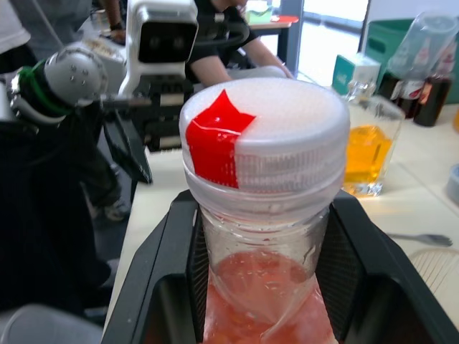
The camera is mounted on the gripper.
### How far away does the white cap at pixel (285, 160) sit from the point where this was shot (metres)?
0.054 metres

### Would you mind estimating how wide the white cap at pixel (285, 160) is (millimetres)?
35 millimetres

